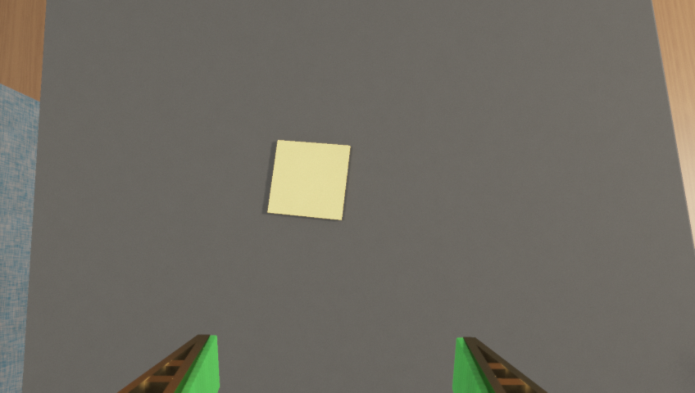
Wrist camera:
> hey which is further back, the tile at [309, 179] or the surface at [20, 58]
The surface at [20, 58]
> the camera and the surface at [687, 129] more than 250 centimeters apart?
No
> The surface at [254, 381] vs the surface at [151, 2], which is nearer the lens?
The surface at [254, 381]
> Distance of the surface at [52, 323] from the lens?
38.6 centimeters
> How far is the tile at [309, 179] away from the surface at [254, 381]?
15.7 centimeters
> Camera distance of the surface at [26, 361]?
38.4 centimeters
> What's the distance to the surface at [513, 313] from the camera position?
33.8 centimeters
